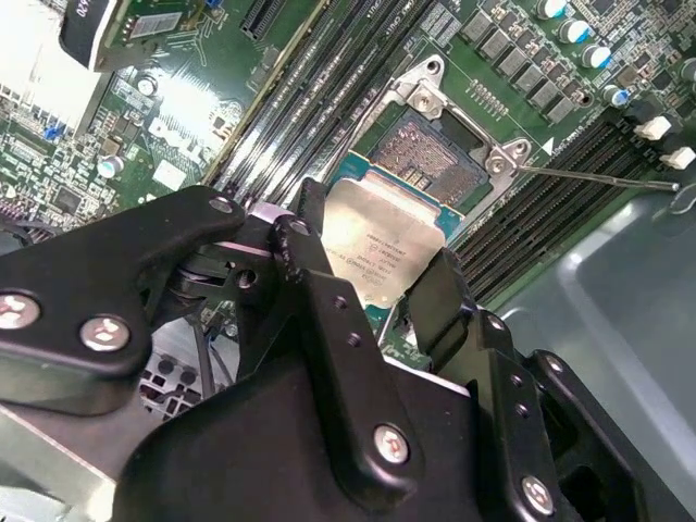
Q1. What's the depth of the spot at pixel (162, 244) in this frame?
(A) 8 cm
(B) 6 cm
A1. A

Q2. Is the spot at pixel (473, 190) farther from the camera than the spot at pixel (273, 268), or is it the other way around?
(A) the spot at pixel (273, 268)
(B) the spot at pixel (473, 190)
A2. B

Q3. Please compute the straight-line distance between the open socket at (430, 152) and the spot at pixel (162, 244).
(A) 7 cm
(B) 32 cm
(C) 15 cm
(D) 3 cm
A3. C

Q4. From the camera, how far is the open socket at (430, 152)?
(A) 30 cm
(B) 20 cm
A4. B

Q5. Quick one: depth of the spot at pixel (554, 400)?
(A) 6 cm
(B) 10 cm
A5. B

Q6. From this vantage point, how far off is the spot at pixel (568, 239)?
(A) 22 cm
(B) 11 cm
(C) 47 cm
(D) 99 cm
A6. A

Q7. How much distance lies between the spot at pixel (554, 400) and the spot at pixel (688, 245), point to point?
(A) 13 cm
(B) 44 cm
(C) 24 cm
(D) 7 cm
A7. A

